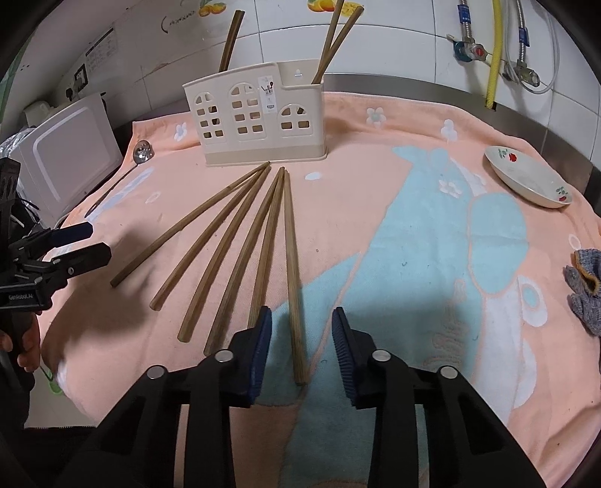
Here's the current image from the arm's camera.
- towel position in the image: x=413, y=124
- cream utensil holder position in the image: x=259, y=124
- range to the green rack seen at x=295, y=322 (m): not in frame
